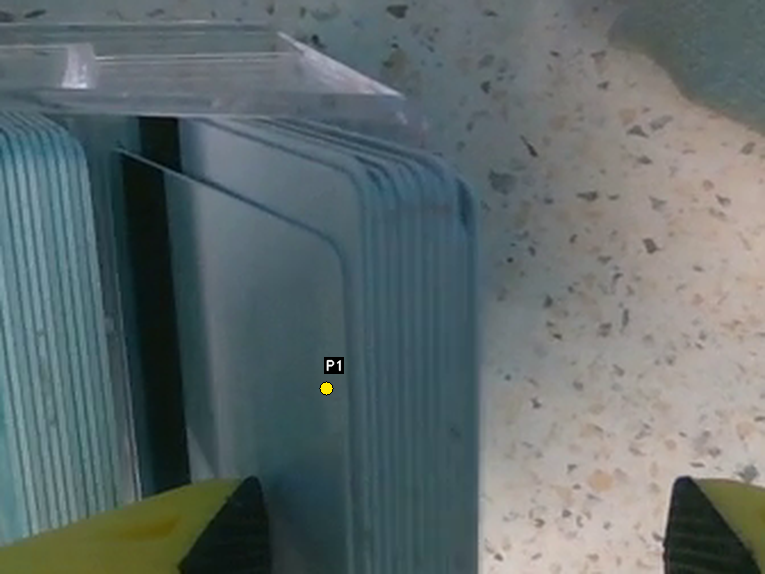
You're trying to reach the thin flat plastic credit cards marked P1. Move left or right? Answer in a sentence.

For alignment with the thin flat plastic credit cards marked P1, the direction of travel is left.

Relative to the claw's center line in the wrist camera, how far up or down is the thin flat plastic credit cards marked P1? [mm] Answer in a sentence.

The up/down move of the end effector in its own frame that lines it up with the thin flat plastic credit cards marked P1 is 23 millimetres up.

